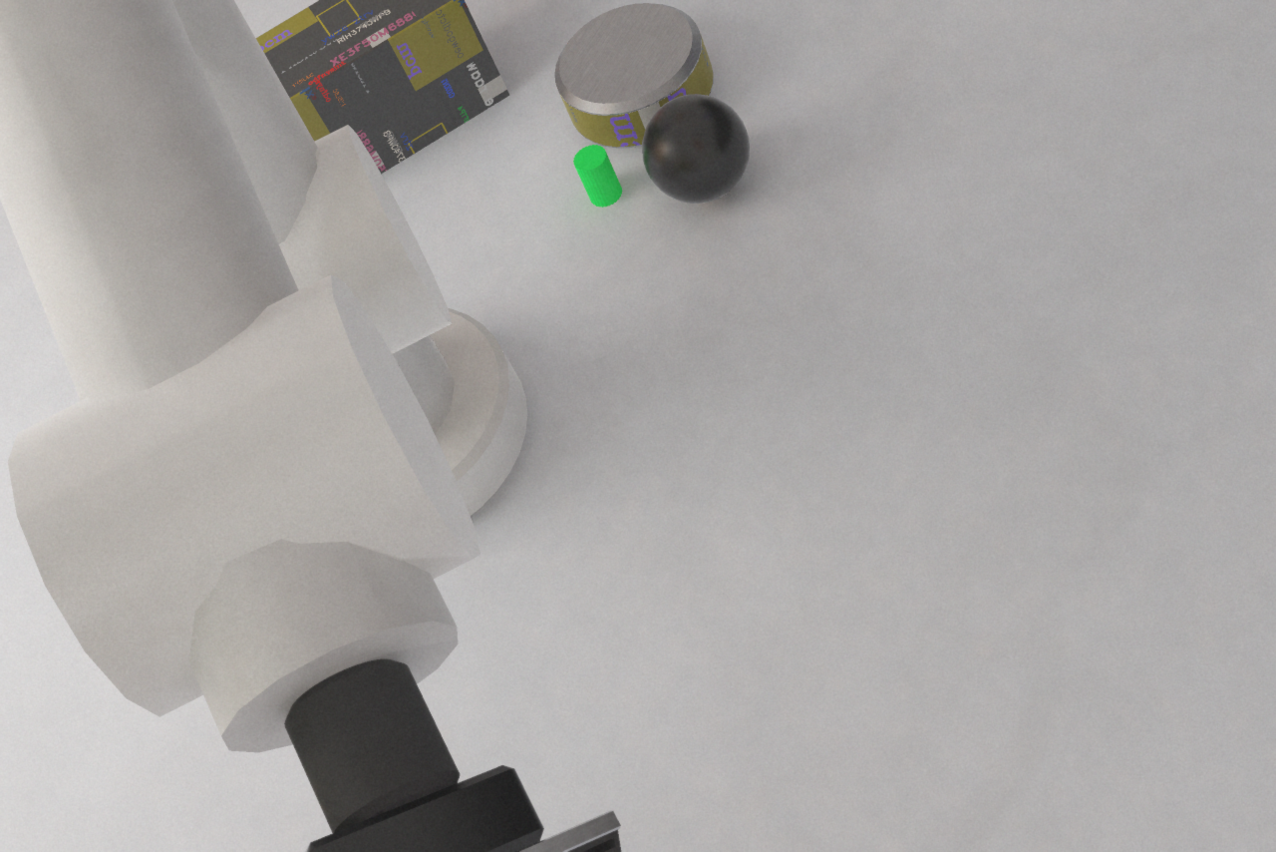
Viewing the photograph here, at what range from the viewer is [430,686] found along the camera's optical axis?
80.7cm

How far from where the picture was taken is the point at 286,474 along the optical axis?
0.497m

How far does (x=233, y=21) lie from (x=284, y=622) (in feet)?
1.052

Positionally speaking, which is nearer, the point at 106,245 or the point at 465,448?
the point at 106,245

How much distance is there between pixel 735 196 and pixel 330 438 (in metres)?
0.469

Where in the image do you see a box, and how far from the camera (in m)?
(385, 71), 0.970 m

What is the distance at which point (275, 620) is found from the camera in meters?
0.493

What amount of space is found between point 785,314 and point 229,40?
0.306m

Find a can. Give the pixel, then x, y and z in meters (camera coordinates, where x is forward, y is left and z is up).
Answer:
[630,71], at (0.953, 0.004, 0.194)

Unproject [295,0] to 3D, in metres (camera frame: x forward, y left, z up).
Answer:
(1.136, 0.224, 0.278)

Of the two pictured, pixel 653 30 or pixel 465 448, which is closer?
pixel 465 448

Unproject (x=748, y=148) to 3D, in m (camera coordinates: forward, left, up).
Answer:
(0.906, -0.057, 0.145)

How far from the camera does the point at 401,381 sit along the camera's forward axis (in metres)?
0.577

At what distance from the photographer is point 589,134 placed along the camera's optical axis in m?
0.969

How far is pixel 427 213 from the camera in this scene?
38.86 inches

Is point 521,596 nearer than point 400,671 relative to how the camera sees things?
No

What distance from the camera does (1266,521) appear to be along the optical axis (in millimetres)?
734

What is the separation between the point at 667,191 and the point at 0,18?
0.420m

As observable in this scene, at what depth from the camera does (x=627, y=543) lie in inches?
32.30
